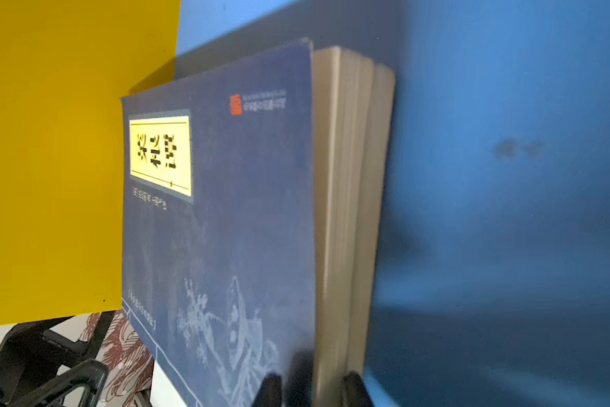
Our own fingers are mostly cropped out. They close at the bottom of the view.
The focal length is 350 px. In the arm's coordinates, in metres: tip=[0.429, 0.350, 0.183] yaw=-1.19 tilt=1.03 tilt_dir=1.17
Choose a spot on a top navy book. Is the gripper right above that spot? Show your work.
Top navy book: at (224, 206)
Where the gripper would land: (306, 389)
Offset right in the image ≈ -0.030 m
Offset up in the image ≈ 0.049 m
Image right, in the arm's axes = (cos(yaw), sin(yaw)) = (cos(-1.19), sin(-1.19)) = (0.372, -0.928)
Image up, in the arm's axes = (-sin(yaw), cos(yaw)) = (0.928, 0.372)
Move = offset right · image right + offset up · image up = -0.030 · (0.372, -0.928) + 0.049 · (0.928, 0.372) = (0.034, 0.046) m
Goal = tip + move = (0.429, 0.350) + (0.034, 0.046) = (0.463, 0.396) m
Distance to move = √(0.034² + 0.046²) = 0.057 m
Lined up (within 0.02 m)? 0.057 ≥ 0.02, so no
